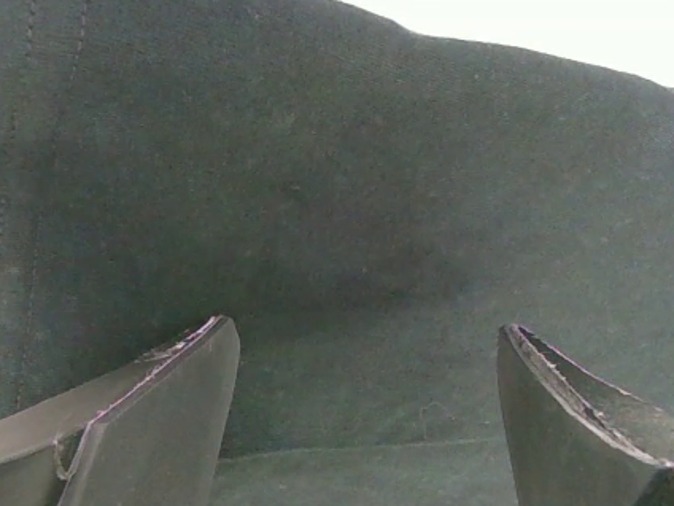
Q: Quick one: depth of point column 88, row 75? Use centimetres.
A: Estimated at 11.1 cm.
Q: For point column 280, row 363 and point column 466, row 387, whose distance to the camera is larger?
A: Point column 466, row 387 is the farther one.
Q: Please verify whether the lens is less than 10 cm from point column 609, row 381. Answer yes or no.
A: no
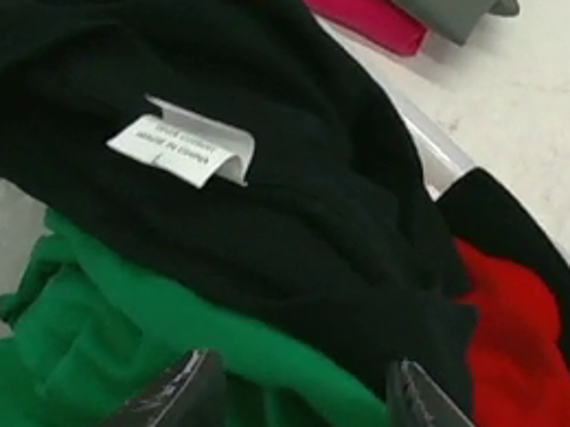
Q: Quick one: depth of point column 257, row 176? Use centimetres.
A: Estimated at 25.0 cm.
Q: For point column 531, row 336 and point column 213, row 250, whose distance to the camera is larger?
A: Point column 531, row 336 is the farther one.
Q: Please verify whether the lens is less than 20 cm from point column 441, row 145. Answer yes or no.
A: no
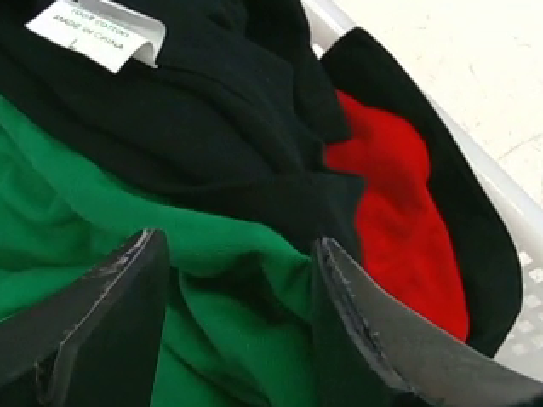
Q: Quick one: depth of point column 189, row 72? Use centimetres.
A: Estimated at 19.3 cm.
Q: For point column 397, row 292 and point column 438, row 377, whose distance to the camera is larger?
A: Point column 397, row 292 is the farther one.
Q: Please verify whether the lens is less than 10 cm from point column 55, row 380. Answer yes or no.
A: yes
